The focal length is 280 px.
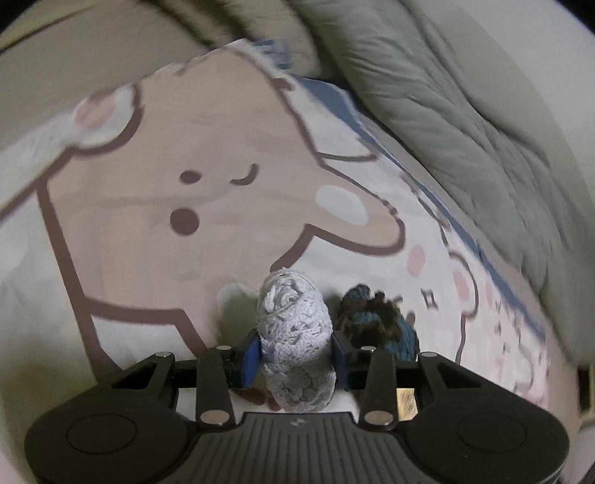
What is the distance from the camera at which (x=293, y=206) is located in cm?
26.5

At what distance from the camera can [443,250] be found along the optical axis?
0.359 meters

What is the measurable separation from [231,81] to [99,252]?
0.798ft

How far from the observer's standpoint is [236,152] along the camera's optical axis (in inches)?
10.07

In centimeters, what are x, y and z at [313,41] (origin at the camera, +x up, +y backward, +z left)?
(41.8, -37.4, -3.0)

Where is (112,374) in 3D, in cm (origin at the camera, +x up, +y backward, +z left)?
(-6.3, -13.5, 11.4)

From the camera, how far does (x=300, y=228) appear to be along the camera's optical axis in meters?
0.258

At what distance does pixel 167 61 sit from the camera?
273 millimetres

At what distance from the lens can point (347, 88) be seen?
1.536 ft

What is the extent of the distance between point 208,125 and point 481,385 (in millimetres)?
296

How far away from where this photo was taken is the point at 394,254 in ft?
0.995

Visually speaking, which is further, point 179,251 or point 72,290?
point 179,251

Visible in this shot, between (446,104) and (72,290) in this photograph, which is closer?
(72,290)

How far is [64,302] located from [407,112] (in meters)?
0.570

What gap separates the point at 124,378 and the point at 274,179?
0.232 m

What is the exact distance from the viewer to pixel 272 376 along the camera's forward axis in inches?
5.10

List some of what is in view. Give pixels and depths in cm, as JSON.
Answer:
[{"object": "white crocheted scrunchie", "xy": [293, 335], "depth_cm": 12.7}]

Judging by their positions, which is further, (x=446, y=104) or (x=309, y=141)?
(x=446, y=104)
